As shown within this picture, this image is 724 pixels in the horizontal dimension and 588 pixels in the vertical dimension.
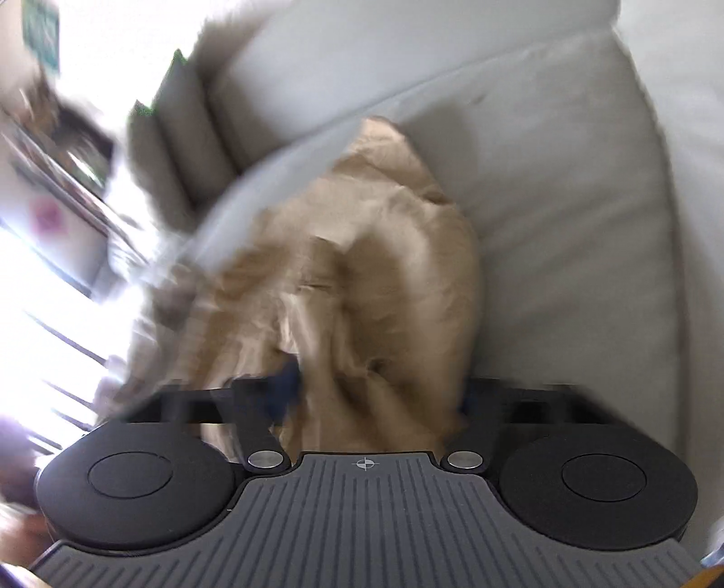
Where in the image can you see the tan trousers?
(362, 281)

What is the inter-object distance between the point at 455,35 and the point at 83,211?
1997 millimetres

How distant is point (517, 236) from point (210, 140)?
0.867 m

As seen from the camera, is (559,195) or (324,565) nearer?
(324,565)

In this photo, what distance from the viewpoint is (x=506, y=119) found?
0.245 metres

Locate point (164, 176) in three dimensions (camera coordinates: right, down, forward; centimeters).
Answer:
(-54.9, -31.5, 78.8)

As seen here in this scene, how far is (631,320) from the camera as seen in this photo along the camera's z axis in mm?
121

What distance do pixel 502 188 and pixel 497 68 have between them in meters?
0.209

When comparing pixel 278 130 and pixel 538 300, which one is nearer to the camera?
pixel 538 300

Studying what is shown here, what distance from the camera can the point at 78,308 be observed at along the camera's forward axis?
81.60 inches

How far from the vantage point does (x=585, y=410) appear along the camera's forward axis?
6.9 cm

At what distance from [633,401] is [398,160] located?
0.809ft

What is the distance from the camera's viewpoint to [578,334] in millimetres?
133

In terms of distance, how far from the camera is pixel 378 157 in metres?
0.287

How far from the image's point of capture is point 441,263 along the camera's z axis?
15.1cm

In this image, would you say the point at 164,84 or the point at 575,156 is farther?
the point at 164,84

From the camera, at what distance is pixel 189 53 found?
0.654m

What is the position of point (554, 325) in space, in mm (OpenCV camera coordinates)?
(92, 17, 142)
